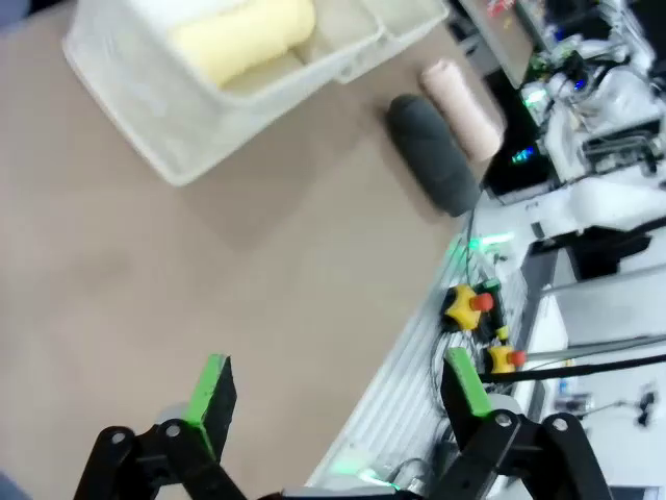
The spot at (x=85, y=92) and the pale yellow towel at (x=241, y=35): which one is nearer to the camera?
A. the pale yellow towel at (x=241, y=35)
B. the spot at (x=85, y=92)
B
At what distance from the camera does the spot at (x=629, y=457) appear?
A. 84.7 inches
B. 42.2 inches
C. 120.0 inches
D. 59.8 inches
D
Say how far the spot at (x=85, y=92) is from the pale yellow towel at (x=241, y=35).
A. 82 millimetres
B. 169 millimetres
B
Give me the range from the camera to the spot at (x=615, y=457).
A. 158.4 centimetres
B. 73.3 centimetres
A
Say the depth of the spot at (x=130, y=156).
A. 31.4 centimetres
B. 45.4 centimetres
A
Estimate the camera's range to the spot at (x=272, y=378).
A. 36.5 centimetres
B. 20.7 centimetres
A
